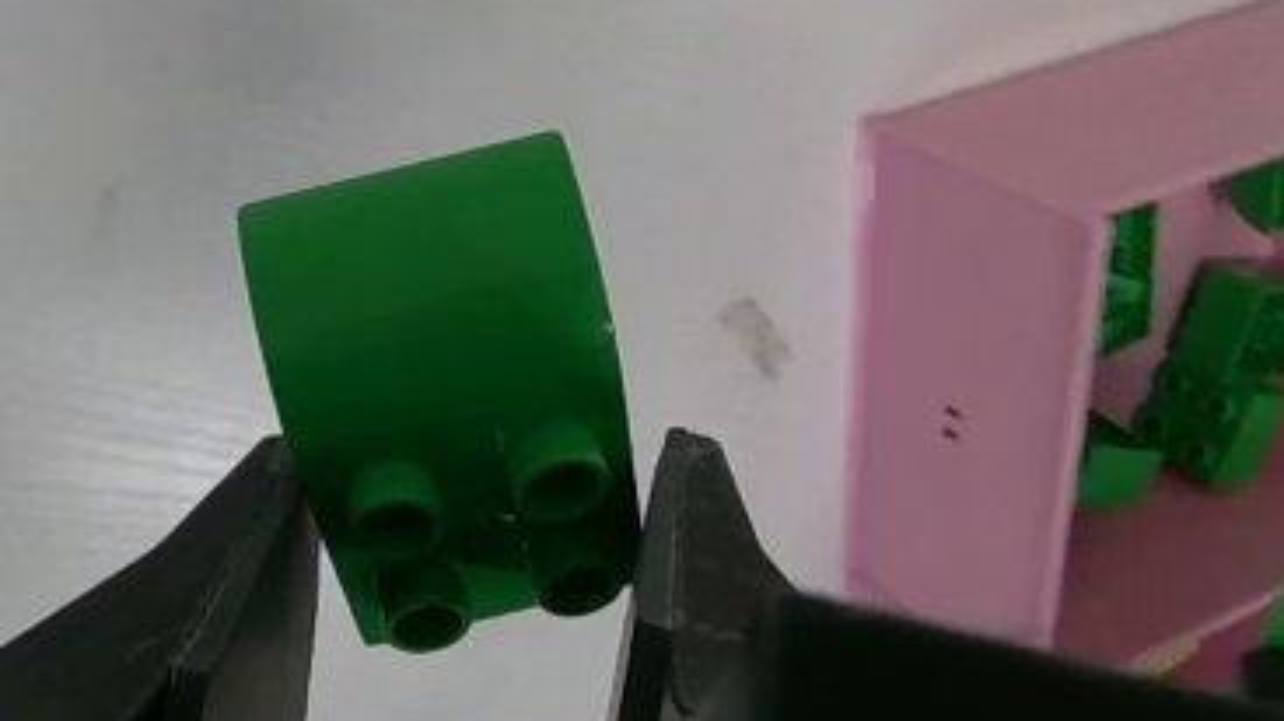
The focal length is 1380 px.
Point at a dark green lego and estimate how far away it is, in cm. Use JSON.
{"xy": [428, 295], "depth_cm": 13.1}
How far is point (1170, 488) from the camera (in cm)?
42.6
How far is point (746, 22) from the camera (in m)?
0.315
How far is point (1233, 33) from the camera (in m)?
0.366
